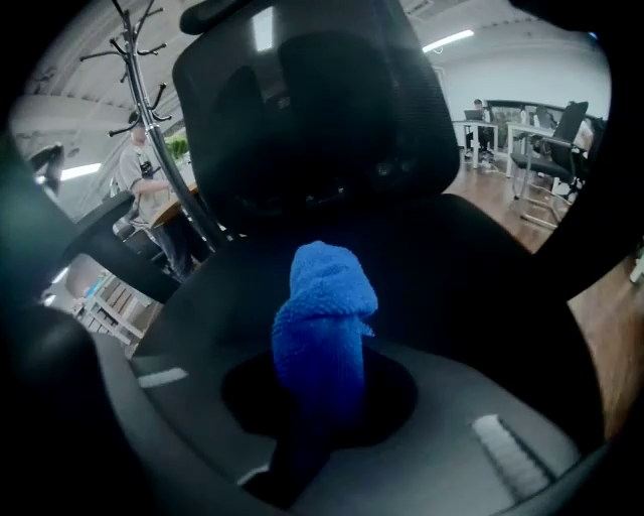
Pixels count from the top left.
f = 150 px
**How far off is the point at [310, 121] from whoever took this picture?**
6.8 in

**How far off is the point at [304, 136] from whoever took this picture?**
7.4 in

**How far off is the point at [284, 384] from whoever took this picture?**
2.4 in

